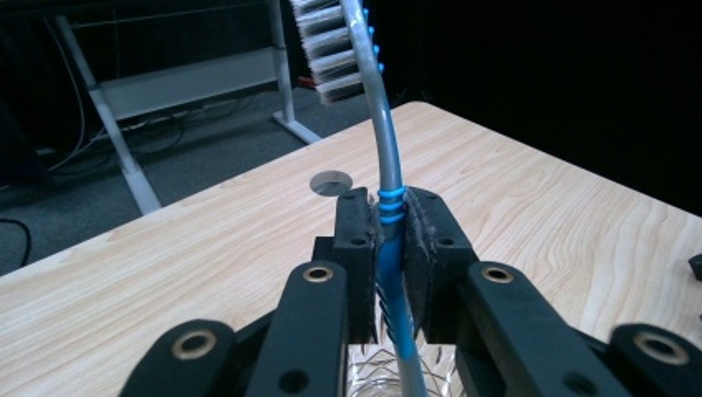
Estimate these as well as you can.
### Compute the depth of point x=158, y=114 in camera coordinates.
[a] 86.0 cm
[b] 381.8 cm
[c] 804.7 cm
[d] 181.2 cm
[d]

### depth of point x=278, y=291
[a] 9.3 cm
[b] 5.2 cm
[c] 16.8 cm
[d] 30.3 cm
[d]

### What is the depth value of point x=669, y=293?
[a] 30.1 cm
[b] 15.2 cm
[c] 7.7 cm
[a]

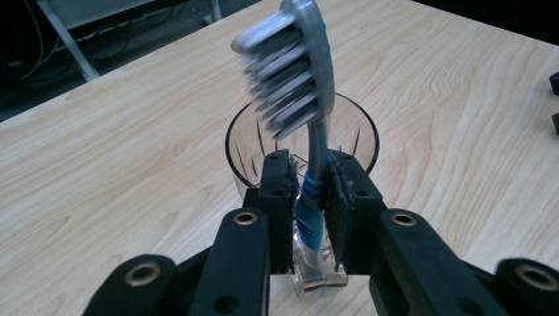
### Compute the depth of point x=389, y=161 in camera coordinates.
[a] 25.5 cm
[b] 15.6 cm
[a]

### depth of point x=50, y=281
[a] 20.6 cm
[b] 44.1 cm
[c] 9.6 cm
[a]

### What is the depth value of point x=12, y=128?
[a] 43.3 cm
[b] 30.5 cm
[b]

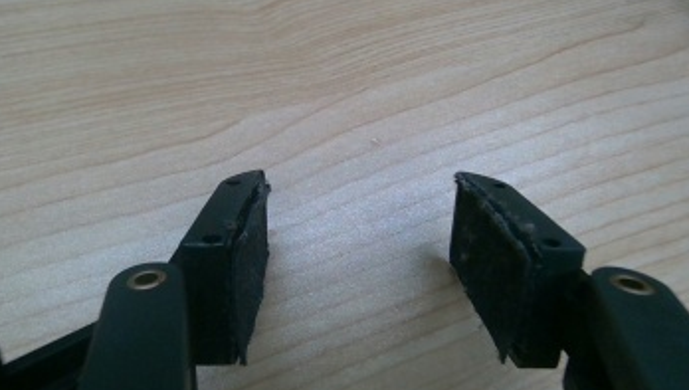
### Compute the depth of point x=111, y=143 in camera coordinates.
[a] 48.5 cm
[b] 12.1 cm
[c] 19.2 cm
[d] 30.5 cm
[b]

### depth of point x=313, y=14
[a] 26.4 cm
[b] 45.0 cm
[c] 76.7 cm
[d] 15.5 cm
[d]

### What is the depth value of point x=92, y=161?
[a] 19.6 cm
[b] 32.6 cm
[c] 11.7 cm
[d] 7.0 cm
[c]

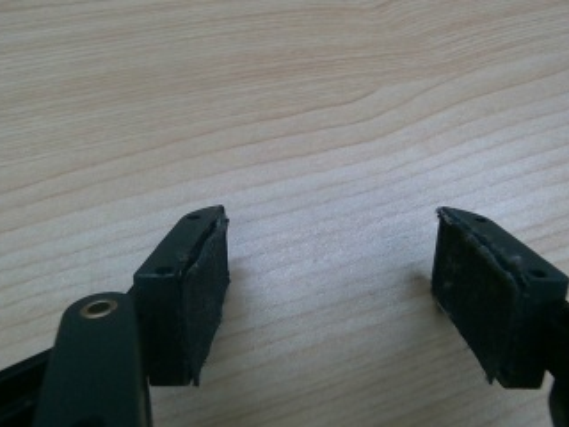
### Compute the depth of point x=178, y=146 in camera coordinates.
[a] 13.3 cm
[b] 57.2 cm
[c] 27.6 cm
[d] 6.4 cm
[a]

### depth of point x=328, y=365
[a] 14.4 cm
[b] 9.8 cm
[b]

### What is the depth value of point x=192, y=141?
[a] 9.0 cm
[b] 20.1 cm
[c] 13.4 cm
[c]

